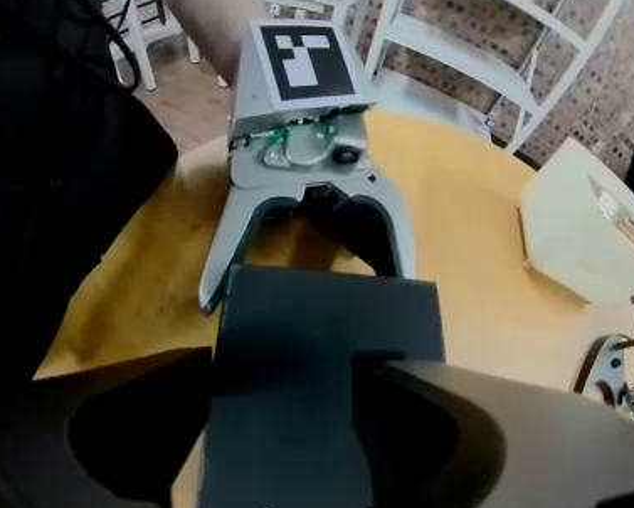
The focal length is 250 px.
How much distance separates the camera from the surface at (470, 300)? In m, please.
Around 0.250 m.

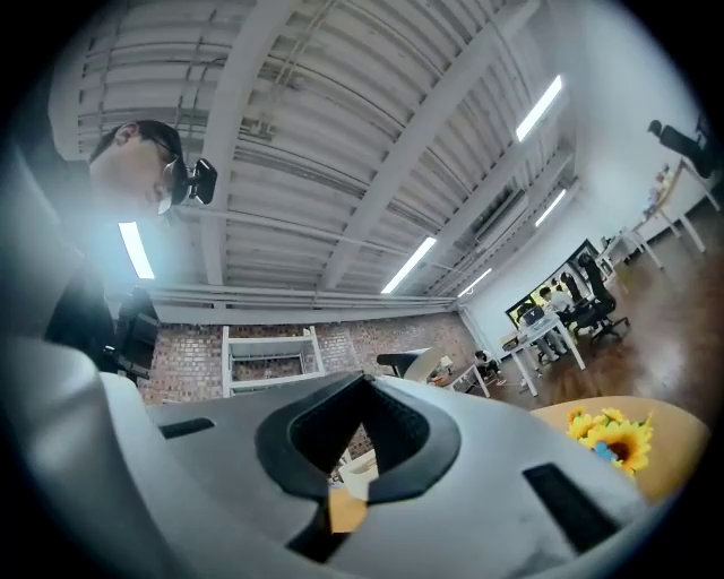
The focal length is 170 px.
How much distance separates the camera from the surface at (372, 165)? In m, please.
Around 1.912 m.

